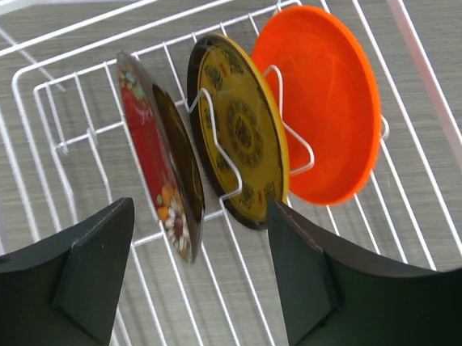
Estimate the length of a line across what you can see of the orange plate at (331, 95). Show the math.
Real span ≈ 13.2 cm
Edge pixels: (296, 6), (350, 196)
Apparent span = √((350 - 296)² + (196 - 6)²) = 198 px
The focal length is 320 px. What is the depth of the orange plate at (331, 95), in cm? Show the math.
Distance from the camera = focal length · real span / apparent span = 320 · 13.2 / 198 = 21.3 cm
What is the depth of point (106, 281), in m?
0.11
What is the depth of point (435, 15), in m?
0.33
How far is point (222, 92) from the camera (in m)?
0.25
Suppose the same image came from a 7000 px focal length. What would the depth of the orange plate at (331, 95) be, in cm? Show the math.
Distance from the camera = focal length · real span / apparent span = 7000 · 13.2 / 198 = 466.7 cm
